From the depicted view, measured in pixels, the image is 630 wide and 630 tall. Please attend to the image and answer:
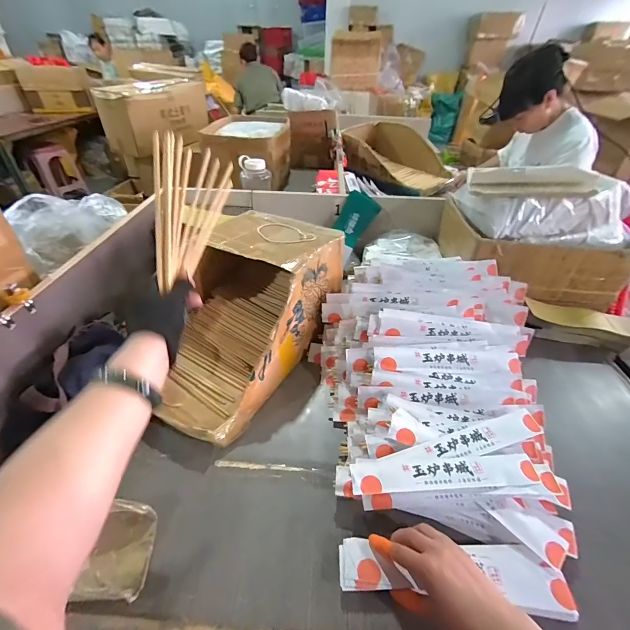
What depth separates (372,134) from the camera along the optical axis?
70.74 inches

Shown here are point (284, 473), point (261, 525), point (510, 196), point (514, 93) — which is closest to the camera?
point (261, 525)

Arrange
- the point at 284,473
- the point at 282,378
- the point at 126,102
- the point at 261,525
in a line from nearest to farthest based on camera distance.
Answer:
1. the point at 261,525
2. the point at 284,473
3. the point at 282,378
4. the point at 126,102

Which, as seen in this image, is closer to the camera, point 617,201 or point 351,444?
point 351,444

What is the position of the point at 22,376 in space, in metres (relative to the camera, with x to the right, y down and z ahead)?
(-0.490, 0.103, 0.543)

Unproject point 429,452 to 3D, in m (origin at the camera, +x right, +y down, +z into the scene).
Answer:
(0.178, 0.213, 0.501)

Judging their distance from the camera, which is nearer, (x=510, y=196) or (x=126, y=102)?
(x=510, y=196)

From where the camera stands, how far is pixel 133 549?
0.442 metres

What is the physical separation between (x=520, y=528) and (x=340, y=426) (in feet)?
0.963

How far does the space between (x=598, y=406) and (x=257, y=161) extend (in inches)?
43.02

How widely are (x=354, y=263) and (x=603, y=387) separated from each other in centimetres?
66.5

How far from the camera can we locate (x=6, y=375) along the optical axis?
0.513 meters

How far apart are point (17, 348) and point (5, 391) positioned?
0.069 m

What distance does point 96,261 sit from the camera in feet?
2.267

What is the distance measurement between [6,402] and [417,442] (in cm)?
65.4

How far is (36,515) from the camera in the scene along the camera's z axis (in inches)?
8.85

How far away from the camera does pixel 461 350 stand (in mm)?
621

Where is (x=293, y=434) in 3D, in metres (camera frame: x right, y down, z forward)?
(-0.039, 0.216, 0.584)

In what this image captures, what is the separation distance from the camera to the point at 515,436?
50.8 cm

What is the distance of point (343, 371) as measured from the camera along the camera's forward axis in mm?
651

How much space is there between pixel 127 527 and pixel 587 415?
0.863 m

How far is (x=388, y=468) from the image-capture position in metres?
0.478

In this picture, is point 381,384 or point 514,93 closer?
point 381,384
